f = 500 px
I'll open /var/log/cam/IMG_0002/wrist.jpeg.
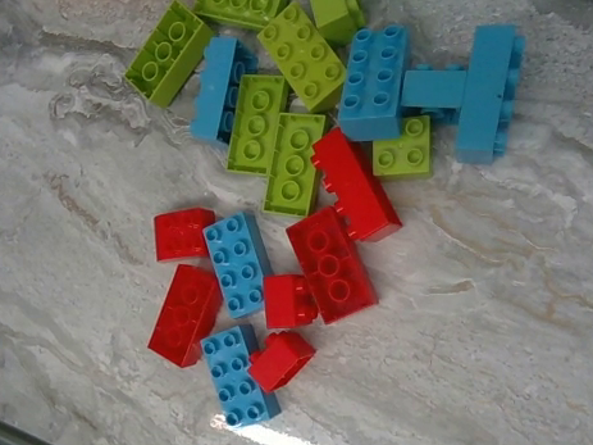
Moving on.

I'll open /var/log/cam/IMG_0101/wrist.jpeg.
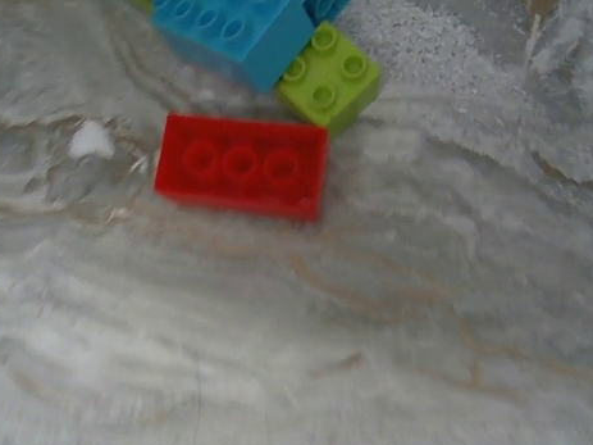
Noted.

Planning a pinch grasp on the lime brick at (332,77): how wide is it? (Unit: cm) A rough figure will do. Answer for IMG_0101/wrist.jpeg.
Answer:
Maybe 3 centimeters.
